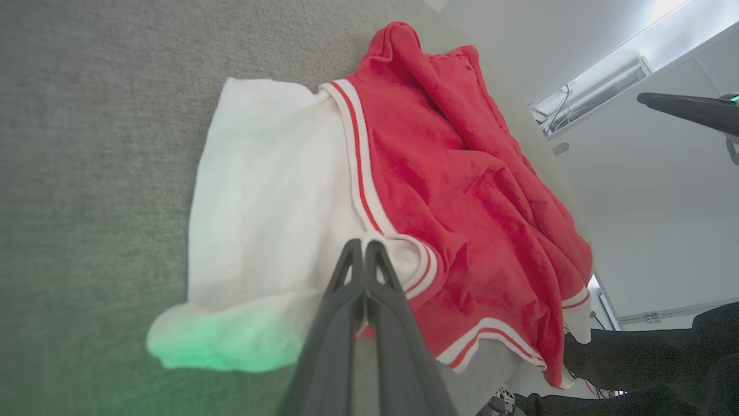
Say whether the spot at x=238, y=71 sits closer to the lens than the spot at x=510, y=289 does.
yes
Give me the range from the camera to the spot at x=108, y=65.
approx. 10.1 cm
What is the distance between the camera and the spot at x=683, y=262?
approx. 94.6 cm
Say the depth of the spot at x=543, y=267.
approx. 21.7 cm
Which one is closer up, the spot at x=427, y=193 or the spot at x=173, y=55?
the spot at x=173, y=55
